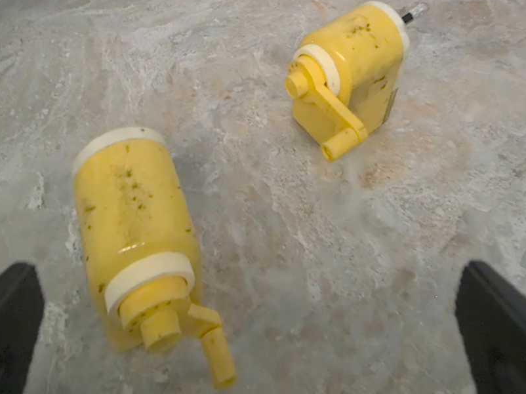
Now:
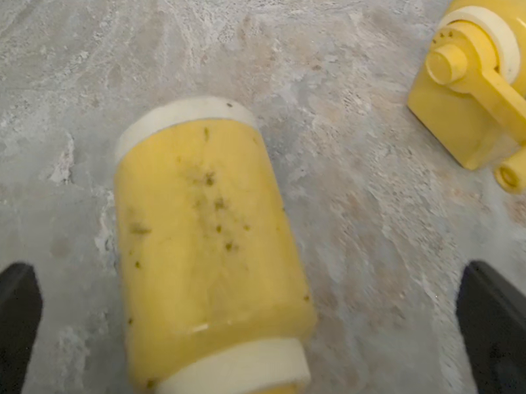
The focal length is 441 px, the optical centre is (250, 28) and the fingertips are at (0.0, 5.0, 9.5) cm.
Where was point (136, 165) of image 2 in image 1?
[85, 173]
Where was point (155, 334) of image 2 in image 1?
[101, 258]
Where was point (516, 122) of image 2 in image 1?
[337, 118]
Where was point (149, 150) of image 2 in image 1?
[92, 164]
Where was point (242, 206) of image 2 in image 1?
[148, 185]
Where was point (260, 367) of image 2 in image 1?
[158, 265]
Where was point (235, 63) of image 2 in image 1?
[165, 102]
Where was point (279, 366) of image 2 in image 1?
[170, 265]
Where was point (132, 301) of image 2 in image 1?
[87, 247]
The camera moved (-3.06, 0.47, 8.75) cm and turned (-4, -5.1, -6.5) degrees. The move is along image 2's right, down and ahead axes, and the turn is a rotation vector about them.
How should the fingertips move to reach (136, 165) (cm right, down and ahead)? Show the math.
Match in image 1: (85, 173)
Lens distortion: small, but non-square pixels can throw off triangulation
Depth ≈ 11.7 cm
Right of the camera ≈ -3.0 cm
Down from the camera ≈ 3.4 cm
From the fingertips = (right, down, depth) - fingertips = (-3.0, 3.4, 11.7) - (0.0, 5.0, 9.5) = (-3.0, -1.6, 2.2) cm
Is that point where the fingertips would close? no
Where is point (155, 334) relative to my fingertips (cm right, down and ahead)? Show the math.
Match in image 1: (101, 258)
Lens distortion: small
With the camera's turn undone = (101, 258) rotated by (4, 5.1, 6.5) degrees = (126, 200)
Disparity in y = 200 - 334 = -134 px
Pixels from centre = 200 - 28 = 172 px
Depth = (focal length × move down - pixels from centre × move ahead) / disparity = (441 × 0.47 - 172 × 8.75) / (-134) = (207.27 - 1505) / (-134) = -1297.73 / (-134) = 9.7 cm
Right of the camera ≈ -2.1 cm
Down from the camera ≈ 6.3 cm
From the fingertips = (right, down, depth) - fingertips = (-2.1, 6.3, 9.7) - (0.0, 5.0, 9.5) = (-2.1, 1.3, 0.2) cm
Is that point where the fingertips would close? maybe
